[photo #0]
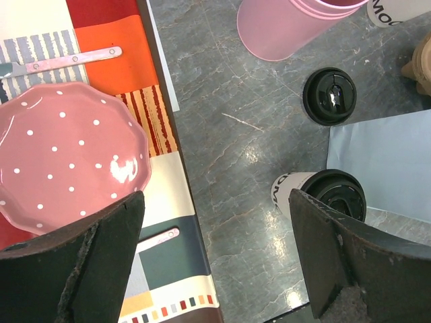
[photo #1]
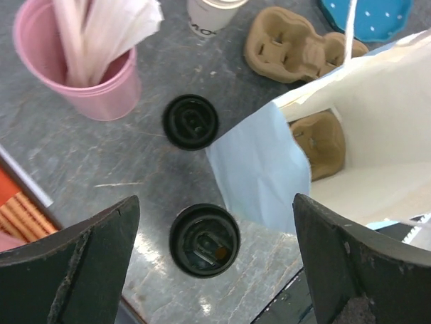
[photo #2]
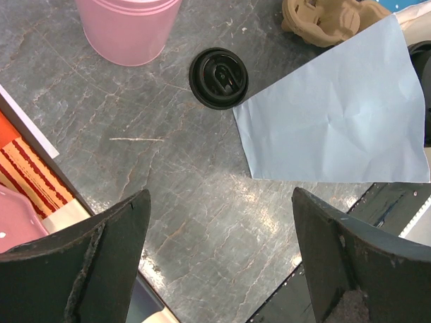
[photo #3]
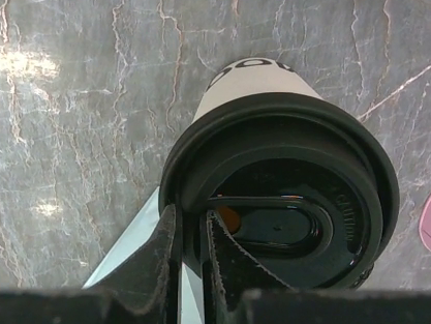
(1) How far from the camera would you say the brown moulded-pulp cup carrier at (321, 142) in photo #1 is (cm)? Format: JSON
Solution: {"answer_cm": 47.1}
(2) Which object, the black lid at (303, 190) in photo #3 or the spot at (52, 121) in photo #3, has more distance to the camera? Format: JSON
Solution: {"answer": "spot at (52, 121) in photo #3"}
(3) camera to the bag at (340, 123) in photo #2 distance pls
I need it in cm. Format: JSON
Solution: {"answer_cm": 22.5}
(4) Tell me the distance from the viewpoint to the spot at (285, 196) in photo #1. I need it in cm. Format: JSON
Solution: {"answer_cm": 23.4}
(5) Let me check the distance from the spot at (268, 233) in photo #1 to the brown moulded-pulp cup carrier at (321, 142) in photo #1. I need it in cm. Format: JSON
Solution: {"answer_cm": 17.8}
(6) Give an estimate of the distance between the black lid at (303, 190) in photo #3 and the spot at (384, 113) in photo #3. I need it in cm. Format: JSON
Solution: {"answer_cm": 17.5}
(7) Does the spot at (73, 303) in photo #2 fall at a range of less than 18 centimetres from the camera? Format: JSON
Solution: {"answer": true}
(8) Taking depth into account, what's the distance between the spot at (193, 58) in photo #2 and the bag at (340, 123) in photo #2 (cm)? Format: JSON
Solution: {"answer_cm": 24.6}
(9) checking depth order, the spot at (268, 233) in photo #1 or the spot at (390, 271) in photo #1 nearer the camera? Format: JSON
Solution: {"answer": "spot at (390, 271) in photo #1"}
